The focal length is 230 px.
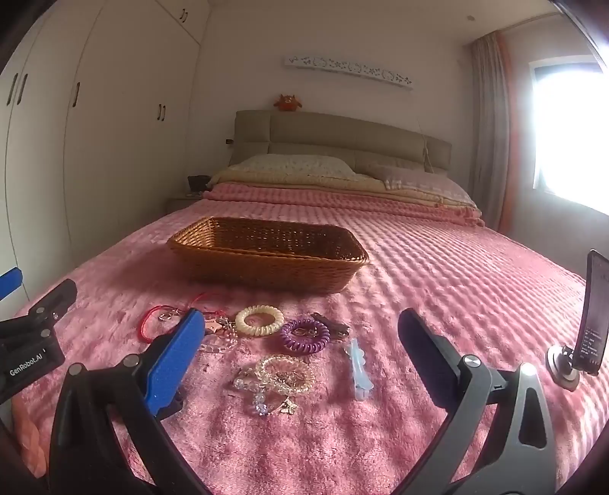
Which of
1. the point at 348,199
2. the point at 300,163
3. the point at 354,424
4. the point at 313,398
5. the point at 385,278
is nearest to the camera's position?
the point at 354,424

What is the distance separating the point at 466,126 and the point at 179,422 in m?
2.73

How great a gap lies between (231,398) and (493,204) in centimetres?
232.1

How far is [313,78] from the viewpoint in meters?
1.63

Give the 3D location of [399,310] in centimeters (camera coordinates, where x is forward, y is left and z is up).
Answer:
(30.2, -13.3, -8.8)

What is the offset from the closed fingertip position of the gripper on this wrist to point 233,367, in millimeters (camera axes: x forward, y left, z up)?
(61, 66, -74)

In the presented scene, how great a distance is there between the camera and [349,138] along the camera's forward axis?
66.57 inches

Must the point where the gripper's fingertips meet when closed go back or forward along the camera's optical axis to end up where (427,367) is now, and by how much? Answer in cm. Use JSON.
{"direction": "back", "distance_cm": 5.6}

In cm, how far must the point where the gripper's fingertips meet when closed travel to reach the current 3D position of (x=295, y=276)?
18.2

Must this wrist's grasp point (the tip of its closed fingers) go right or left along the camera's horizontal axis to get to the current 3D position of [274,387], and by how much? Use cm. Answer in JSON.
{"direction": "left", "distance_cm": 2.5}

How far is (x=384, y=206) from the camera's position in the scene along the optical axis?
44.51 inches

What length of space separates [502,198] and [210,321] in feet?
7.42

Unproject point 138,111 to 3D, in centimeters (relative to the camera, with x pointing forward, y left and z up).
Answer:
(103.4, 106.1, 87.5)

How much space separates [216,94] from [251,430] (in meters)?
2.25

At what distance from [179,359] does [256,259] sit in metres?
0.21

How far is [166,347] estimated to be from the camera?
74 mm

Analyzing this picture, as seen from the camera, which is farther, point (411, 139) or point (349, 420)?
point (411, 139)

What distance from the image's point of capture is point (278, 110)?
1662 mm

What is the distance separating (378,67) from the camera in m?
1.56

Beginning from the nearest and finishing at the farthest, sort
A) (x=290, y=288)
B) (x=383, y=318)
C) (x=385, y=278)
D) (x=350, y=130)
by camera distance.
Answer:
(x=383, y=318)
(x=290, y=288)
(x=385, y=278)
(x=350, y=130)

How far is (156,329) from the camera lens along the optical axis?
0.22 metres

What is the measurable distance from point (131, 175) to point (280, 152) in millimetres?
1093

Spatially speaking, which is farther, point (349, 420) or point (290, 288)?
point (290, 288)

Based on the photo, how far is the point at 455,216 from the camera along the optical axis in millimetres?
1222

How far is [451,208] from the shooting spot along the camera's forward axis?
1.28 metres

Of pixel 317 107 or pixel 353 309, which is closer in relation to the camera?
pixel 353 309

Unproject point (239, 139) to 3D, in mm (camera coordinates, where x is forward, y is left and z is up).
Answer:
(1701, 513, 870)
